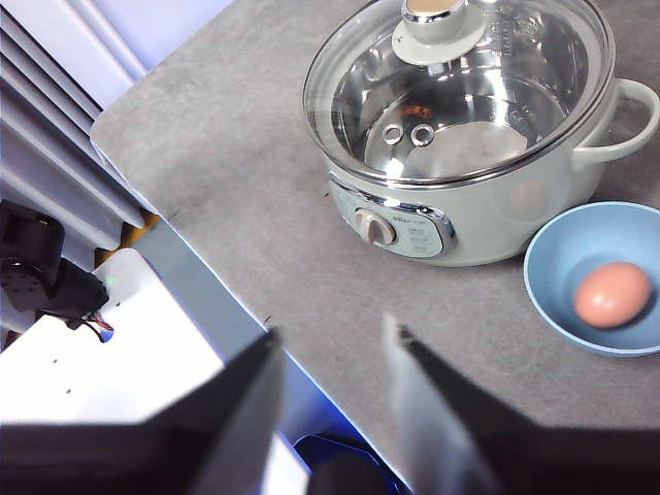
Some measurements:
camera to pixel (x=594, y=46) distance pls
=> 346mm
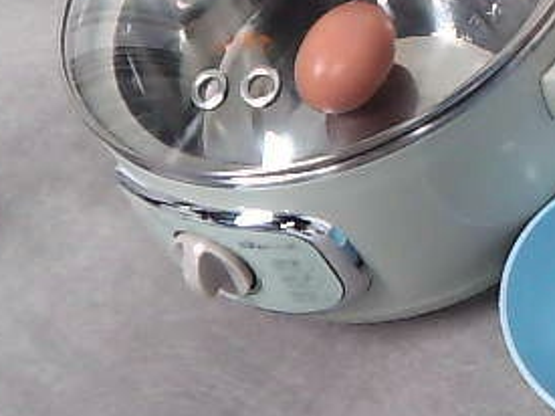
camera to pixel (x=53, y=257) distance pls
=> 543mm
